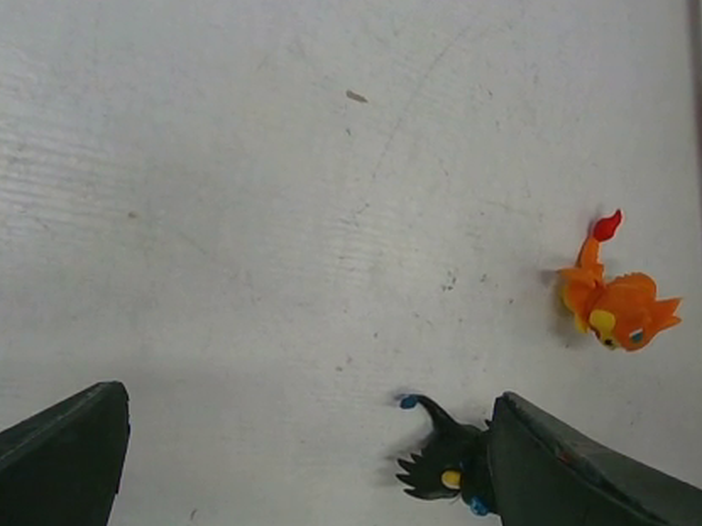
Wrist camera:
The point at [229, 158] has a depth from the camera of 292 mm.
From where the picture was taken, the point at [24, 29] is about 244 mm away.
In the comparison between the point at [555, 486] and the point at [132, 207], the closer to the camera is the point at [555, 486].
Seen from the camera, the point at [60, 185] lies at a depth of 252 mm.
